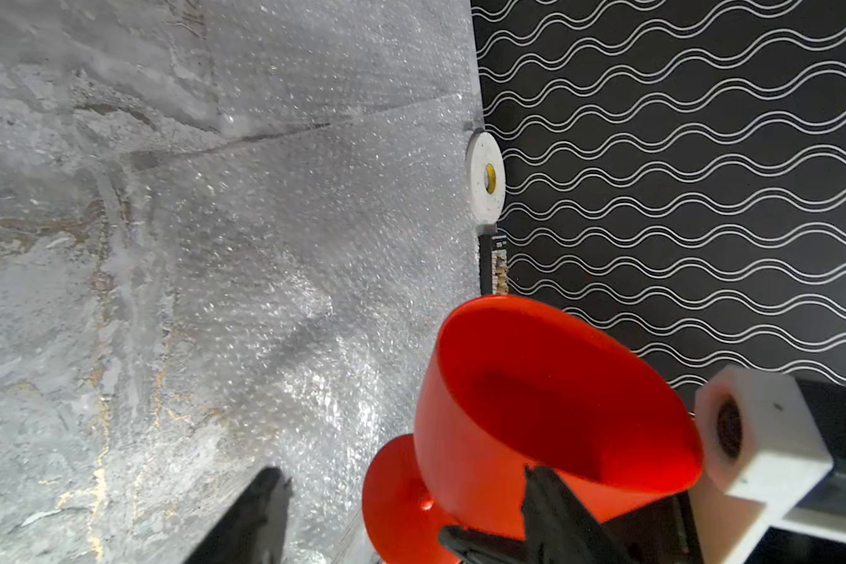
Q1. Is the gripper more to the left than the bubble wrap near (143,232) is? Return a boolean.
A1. False

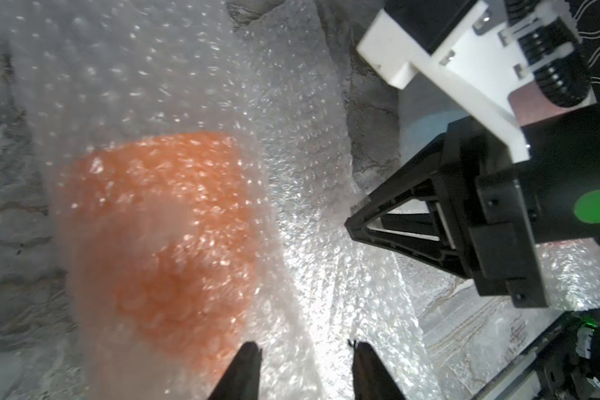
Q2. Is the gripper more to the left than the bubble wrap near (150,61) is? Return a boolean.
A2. False

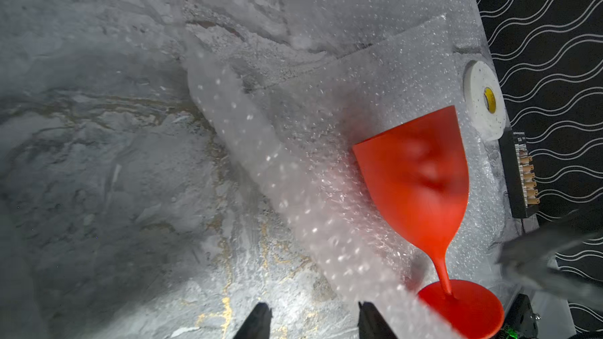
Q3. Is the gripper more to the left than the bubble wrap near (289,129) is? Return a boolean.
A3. False

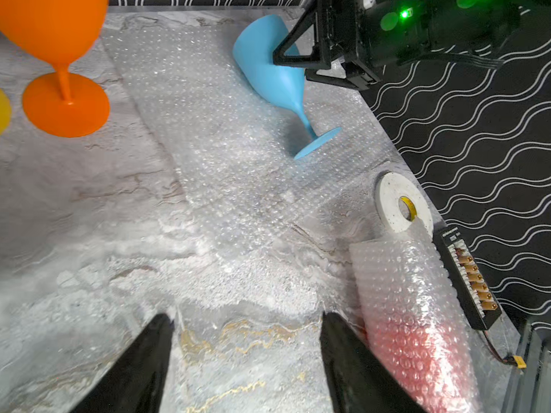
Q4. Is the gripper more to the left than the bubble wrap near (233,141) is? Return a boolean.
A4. False

